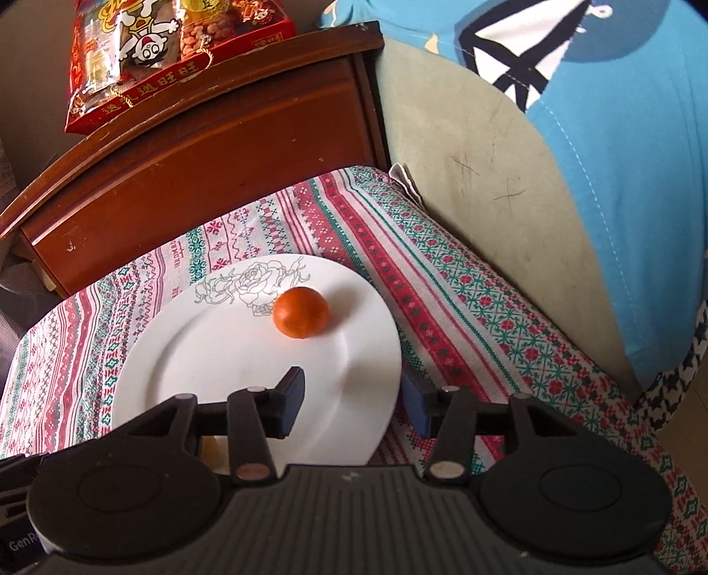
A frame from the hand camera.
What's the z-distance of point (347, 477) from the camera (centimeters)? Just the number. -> 5.5
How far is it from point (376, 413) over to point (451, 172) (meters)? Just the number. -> 0.181
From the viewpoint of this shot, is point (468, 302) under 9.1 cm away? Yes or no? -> no
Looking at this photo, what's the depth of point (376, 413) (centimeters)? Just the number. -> 15.5
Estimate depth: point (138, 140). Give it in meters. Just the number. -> 0.247
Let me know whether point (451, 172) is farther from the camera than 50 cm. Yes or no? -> no
